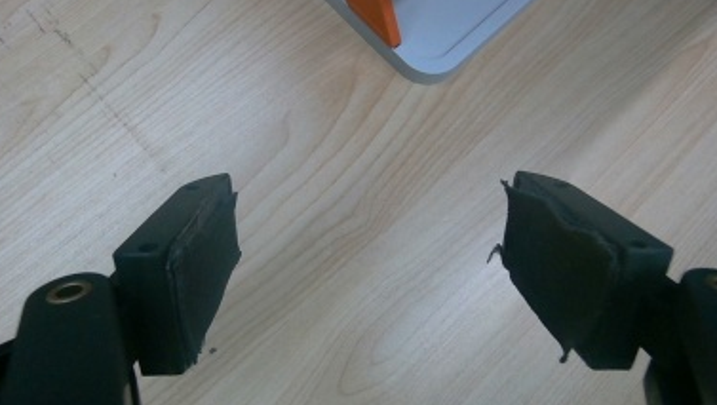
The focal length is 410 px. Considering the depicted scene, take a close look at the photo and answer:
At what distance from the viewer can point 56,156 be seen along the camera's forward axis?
213 millimetres

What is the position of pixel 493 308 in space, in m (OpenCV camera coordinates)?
(0.072, 0.057, 0.223)

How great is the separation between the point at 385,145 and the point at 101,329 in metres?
0.191

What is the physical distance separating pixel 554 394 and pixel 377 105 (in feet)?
0.602

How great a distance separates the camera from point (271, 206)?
0.725 ft

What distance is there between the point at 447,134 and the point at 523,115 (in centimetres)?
5.0

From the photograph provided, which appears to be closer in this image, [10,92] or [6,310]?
[6,310]

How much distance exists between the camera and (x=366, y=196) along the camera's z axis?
0.228 meters

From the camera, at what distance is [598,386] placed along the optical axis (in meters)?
0.220

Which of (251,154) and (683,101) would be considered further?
(683,101)

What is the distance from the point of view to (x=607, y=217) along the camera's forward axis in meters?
0.083

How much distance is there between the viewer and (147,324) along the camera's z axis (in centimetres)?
7.3

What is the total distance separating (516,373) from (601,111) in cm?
16.5

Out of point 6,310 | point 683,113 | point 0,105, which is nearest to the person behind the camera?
point 6,310

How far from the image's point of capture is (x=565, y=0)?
0.273 meters

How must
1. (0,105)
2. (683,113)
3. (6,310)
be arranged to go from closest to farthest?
(6,310)
(0,105)
(683,113)

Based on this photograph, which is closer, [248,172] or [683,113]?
[248,172]

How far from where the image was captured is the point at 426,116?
243 millimetres

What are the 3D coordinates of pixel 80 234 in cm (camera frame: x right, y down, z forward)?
(-14.3, 1.7, 20.6)

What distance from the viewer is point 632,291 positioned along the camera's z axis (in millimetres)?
73

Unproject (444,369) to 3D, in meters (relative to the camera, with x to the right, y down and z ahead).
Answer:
(0.044, 0.087, 0.213)

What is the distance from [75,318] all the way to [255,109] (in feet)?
0.604

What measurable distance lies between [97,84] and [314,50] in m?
0.123
